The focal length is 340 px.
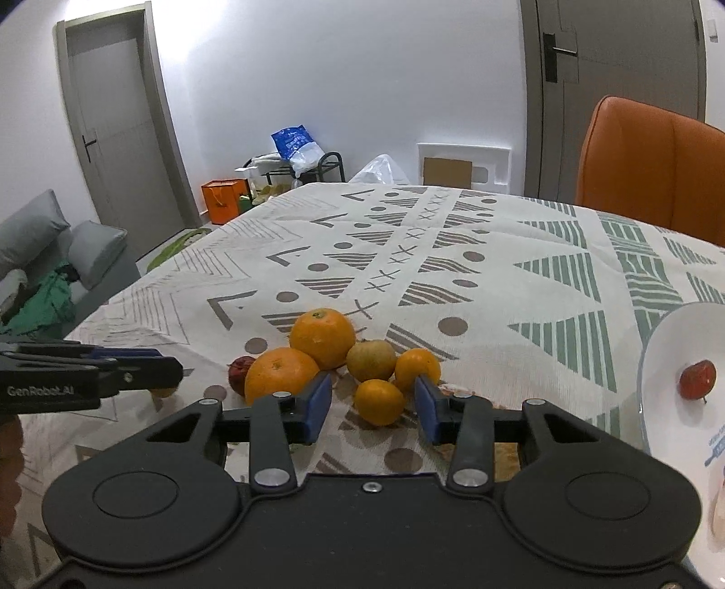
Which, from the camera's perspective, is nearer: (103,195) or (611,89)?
(611,89)

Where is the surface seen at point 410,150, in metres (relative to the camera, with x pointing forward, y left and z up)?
(1.629, -0.198, 0.772)

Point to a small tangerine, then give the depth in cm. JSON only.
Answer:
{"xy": [379, 402], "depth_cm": 16.4}

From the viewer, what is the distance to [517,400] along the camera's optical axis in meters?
0.167

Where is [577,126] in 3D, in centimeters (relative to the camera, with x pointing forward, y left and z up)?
(115.6, -91.4, 76.8)

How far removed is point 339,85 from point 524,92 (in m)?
0.963

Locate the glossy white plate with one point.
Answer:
(671, 335)

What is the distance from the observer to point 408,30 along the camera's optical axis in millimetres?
1233

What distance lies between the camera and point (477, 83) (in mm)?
1273

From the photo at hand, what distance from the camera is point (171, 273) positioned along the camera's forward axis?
0.338 meters

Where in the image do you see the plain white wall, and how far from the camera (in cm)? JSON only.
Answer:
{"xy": [317, 68], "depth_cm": 154.9}

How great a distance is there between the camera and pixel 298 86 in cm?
166.3

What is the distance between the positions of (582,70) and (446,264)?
57.47 inches

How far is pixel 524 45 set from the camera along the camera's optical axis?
1.050 m

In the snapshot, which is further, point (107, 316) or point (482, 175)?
point (482, 175)

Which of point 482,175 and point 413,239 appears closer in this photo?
point 413,239

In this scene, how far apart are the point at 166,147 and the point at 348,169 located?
154.5cm

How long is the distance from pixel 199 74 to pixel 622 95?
2.655 meters

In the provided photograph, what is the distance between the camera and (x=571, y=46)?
0.949 meters

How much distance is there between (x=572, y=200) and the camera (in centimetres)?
136.1
